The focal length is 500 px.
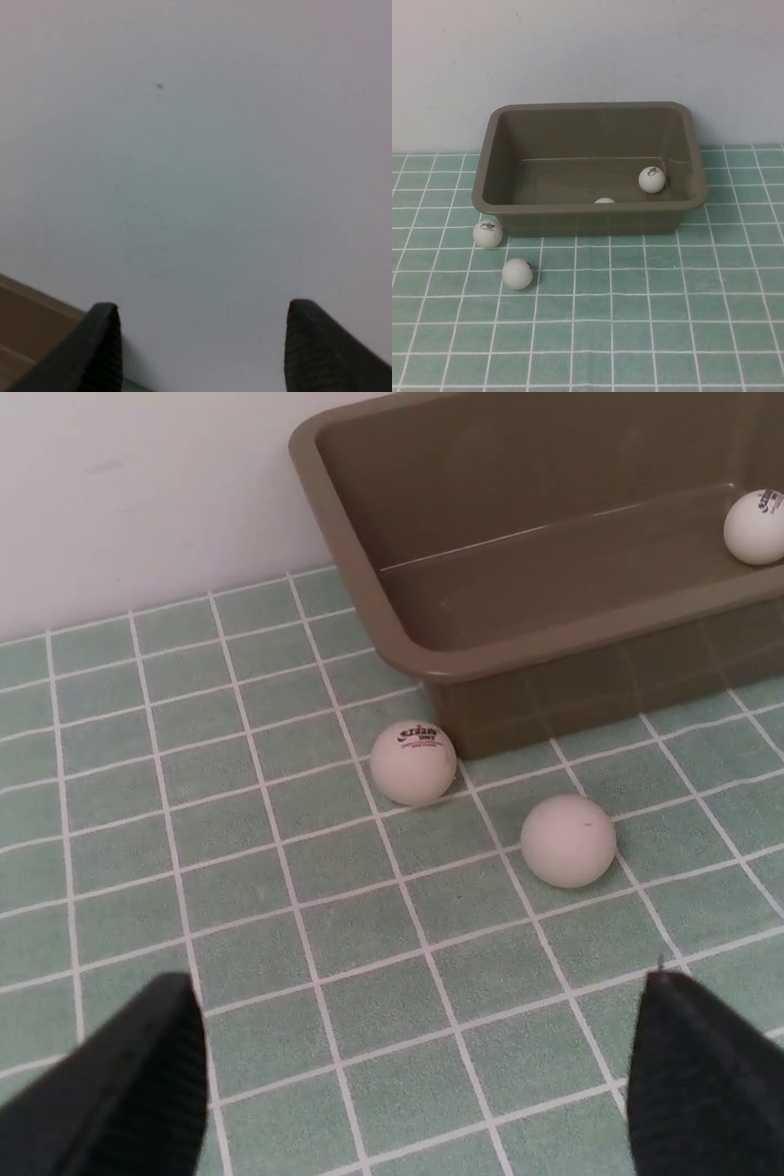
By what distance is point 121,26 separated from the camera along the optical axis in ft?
1.244

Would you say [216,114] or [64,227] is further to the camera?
[64,227]

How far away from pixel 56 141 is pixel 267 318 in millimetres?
265

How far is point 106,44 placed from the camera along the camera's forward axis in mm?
391

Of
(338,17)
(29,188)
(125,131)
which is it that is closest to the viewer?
(338,17)

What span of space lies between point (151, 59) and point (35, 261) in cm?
27.8

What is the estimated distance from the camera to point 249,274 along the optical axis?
48.0 centimetres

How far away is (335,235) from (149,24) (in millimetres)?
226

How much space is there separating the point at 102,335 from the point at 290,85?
30.3 cm

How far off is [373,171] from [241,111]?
0.109m

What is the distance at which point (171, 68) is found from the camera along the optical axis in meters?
0.386

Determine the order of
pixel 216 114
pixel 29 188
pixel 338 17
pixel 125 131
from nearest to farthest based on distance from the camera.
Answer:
pixel 338 17
pixel 216 114
pixel 125 131
pixel 29 188

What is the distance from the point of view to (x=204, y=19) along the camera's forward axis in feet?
1.176

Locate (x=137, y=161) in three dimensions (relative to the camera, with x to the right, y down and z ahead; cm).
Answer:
(-5.2, -3.1, 45.0)

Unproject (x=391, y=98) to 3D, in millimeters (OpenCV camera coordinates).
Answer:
(134, -67, 353)

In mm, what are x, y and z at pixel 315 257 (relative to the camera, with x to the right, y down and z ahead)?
(106, 55, 448)

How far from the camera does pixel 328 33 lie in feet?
1.119

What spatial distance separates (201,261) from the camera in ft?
1.602

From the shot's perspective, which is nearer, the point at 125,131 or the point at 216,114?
the point at 216,114

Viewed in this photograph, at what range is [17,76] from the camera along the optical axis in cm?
43.2

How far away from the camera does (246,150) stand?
0.408 m

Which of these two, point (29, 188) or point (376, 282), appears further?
point (29, 188)
